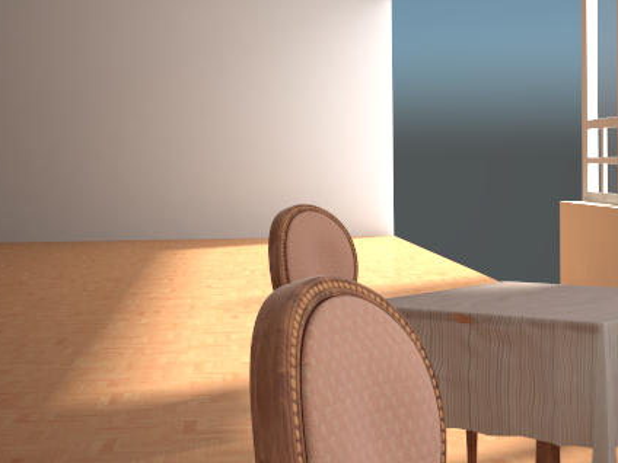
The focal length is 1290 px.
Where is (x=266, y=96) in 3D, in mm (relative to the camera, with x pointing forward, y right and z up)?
(18235, -601, 1903)

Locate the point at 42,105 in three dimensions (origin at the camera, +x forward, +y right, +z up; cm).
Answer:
(1805, -366, 175)

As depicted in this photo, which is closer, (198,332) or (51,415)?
(51,415)

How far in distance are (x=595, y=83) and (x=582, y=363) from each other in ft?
16.7

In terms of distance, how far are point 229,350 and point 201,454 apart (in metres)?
2.65

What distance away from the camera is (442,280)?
11.5m

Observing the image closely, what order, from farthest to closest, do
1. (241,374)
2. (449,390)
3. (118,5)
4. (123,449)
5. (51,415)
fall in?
(118,5) → (241,374) → (51,415) → (123,449) → (449,390)

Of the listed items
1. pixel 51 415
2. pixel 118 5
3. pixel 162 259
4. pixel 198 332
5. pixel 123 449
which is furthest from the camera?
pixel 118 5

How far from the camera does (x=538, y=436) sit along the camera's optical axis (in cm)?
318

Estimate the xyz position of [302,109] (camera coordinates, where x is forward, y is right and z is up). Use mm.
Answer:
(18278, -88, 1724)

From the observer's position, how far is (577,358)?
3.10 meters

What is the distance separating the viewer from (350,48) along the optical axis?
18.3 meters

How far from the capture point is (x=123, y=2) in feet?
59.2

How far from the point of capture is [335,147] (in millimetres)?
18348

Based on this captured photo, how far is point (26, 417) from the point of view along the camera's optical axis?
220 inches

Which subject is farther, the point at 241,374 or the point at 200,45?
the point at 200,45

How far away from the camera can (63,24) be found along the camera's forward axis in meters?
18.0

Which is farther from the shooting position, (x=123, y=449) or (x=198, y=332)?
(x=198, y=332)

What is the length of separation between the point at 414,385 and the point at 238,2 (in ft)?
55.5

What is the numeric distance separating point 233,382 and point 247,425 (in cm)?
106

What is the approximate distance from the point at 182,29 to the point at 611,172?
11379mm

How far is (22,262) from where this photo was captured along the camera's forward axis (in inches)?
564

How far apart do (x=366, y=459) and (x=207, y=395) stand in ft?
15.0
